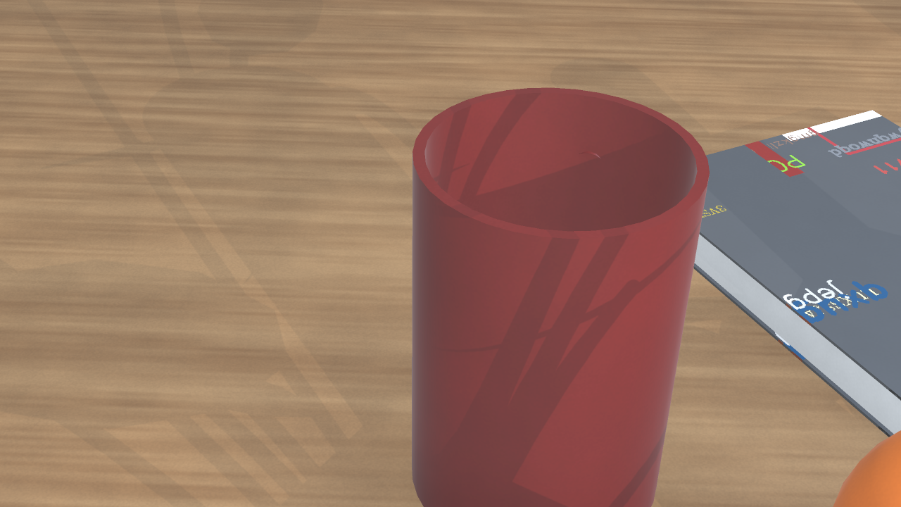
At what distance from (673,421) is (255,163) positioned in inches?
8.50

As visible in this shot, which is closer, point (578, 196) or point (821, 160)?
point (578, 196)

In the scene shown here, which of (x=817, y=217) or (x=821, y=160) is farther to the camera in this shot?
(x=821, y=160)

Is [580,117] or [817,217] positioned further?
[817,217]

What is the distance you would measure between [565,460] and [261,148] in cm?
25.2

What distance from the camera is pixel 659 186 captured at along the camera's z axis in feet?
1.053

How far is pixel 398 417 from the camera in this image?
14.77 inches

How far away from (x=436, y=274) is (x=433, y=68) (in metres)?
0.300

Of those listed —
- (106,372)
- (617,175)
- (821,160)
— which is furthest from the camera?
(821,160)

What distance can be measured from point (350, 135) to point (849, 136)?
0.211 m

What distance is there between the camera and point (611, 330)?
284 mm

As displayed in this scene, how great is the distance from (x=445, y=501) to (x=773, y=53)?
1.168 feet

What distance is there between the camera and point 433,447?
0.325 m

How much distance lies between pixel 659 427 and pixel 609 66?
0.296 metres

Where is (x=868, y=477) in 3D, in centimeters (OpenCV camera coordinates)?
(9.9, 5.3, 28.4)

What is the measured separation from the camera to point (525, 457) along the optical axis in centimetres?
30.6

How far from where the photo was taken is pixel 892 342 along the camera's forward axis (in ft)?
1.263

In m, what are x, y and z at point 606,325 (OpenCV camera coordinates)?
(0.037, 0.017, 0.282)

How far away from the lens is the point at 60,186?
0.482 metres

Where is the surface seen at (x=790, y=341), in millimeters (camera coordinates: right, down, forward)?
(116, 30, 406)

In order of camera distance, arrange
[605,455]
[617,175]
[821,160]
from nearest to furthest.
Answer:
1. [605,455]
2. [617,175]
3. [821,160]

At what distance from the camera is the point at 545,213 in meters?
0.346

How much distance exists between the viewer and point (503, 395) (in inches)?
11.66
